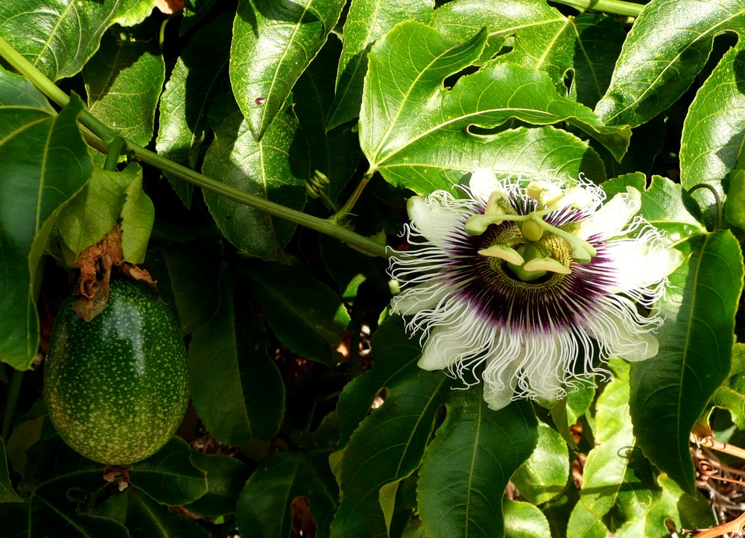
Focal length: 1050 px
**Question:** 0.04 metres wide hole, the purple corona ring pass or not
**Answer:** No.

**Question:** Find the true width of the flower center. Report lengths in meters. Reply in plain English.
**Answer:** Measured across, the flower center comes to 0.035 metres.

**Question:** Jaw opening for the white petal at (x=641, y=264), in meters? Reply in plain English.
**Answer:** The real width of the white petal at (x=641, y=264) is roughly 0.013 metres.

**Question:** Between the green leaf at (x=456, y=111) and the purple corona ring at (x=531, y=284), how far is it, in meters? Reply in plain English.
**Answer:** Measured in 3D, the distance from the purple corona ring at (x=531, y=284) to the green leaf at (x=456, y=111) is 0.055 metres.

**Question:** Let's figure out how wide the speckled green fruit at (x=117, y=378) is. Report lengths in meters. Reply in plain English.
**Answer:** The speckled green fruit at (x=117, y=378) has a width of 0.038 metres.

